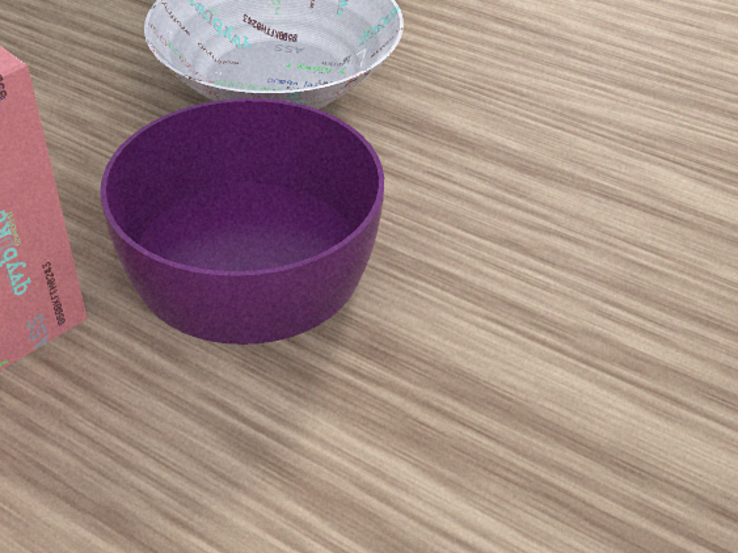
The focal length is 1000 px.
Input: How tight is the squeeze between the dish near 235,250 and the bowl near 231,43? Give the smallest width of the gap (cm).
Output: 1
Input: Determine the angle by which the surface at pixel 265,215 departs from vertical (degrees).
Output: 90
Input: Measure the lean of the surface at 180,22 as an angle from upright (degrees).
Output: 40
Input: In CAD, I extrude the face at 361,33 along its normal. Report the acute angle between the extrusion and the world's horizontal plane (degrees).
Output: 43
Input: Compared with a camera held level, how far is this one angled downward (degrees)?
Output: 44
